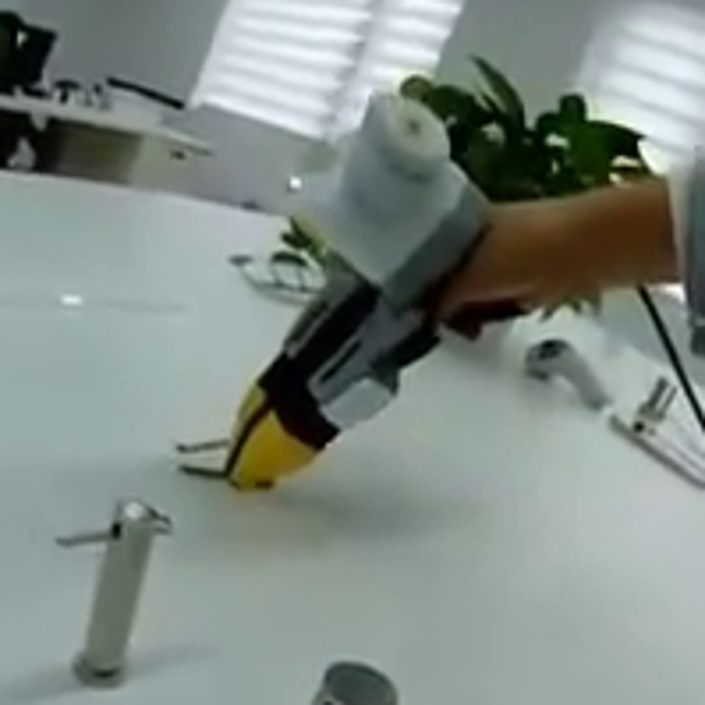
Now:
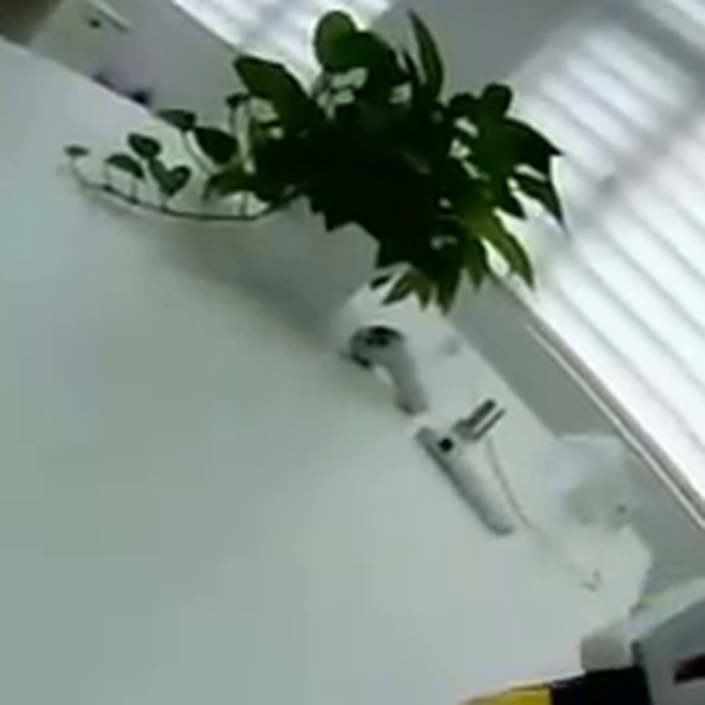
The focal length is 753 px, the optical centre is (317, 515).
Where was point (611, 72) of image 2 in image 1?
[659, 45]
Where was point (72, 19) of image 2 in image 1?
[157, 156]
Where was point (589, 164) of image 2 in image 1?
[675, 139]
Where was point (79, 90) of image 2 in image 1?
[208, 211]
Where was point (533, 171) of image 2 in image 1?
[628, 161]
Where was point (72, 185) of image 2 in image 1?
[249, 288]
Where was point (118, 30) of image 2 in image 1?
[203, 154]
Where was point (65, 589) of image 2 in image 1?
[382, 565]
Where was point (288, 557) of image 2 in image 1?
[539, 526]
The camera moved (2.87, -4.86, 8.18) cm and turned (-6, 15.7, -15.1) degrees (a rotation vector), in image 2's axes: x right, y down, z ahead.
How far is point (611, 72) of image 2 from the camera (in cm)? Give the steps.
Same point in image 1: (659, 45)
Lens distortion: too large to triangulate
Depth by eye ≈ 212.4 cm
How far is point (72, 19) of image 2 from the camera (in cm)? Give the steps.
Same point in image 1: (157, 156)
Lens distortion: too large to triangulate
Depth by eye ≈ 245.3 cm
